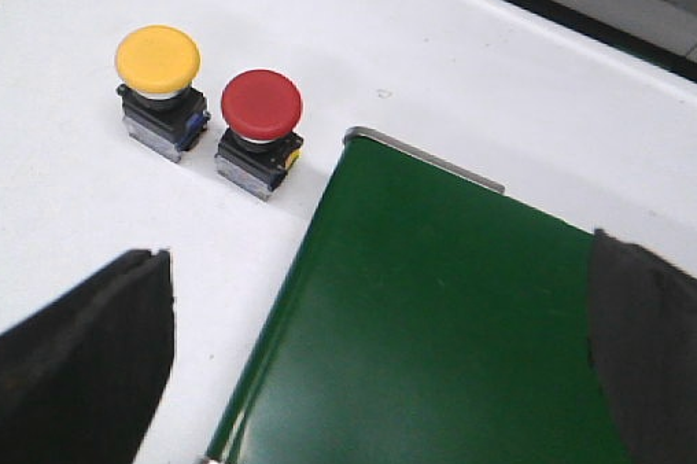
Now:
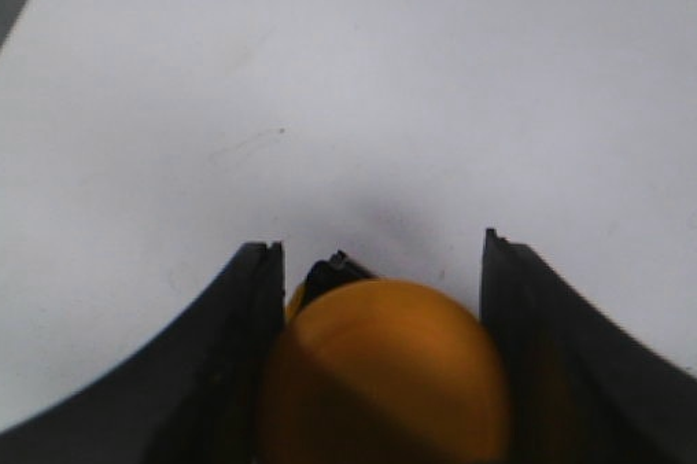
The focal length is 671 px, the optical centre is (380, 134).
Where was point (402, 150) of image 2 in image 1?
[201, 73]
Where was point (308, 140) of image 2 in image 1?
hidden
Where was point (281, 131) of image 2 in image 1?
hidden
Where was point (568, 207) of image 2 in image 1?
hidden
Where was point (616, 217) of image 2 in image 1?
[315, 108]
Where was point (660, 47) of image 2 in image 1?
[339, 36]
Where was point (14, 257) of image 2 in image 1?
out of view
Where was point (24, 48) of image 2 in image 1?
out of view
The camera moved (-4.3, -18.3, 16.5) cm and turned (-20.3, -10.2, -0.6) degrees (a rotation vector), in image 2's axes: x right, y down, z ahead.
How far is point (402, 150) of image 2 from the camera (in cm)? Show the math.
In image 1: (201, 73)
Lens distortion: small
Without the rotation = (201, 73) rotated by (20.3, 10.2, 0.6) degrees = (316, -182)
Parallax in y = -182 - 150 = -332 px
Pixels from centre = -182 - 134 = -316 px
Depth = (focal length × move down - pixels from centre × move ahead) / parallax = (671 × (-18.3) - (-316) × 16.5) / (-332) = (-12279.3 - (-5214)) / (-332) = -7065.3 / (-332) = 21.3 cm
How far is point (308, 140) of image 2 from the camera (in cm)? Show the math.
In image 1: hidden, so can't triangulate
Depth ≈ 21.4 cm
